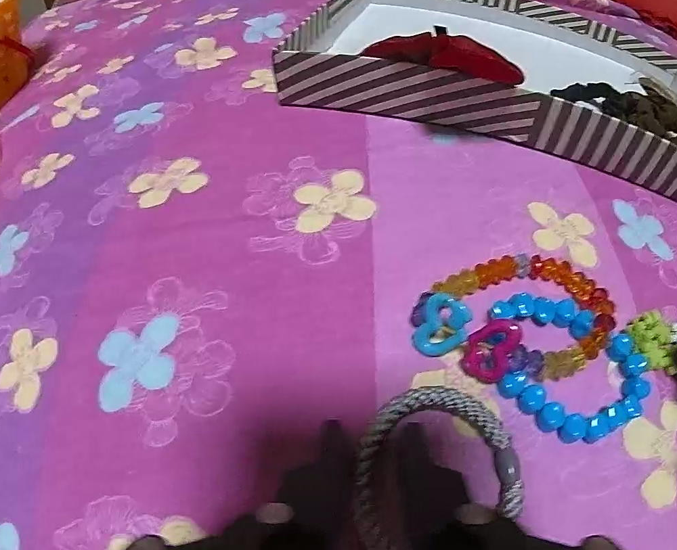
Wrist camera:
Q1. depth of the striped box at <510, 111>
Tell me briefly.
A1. From the lens, the striped box at <510, 111> is about 19.7 cm away.

